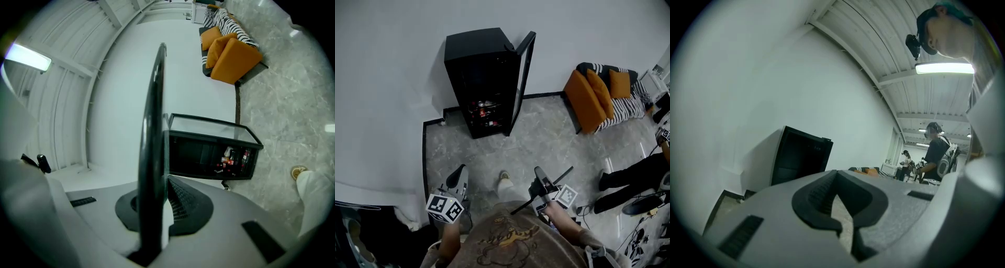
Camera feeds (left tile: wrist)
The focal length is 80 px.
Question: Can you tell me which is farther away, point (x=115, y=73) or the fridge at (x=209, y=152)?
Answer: Point (x=115, y=73).

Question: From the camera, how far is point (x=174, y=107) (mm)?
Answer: About 1048 millimeters.

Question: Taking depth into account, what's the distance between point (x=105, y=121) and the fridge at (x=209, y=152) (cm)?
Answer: About 173.6 centimeters.

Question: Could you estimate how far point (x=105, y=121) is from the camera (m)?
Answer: About 1.210 meters.

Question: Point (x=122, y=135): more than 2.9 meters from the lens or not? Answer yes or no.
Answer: No.

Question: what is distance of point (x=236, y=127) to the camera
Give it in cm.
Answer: About 82.1 centimeters.

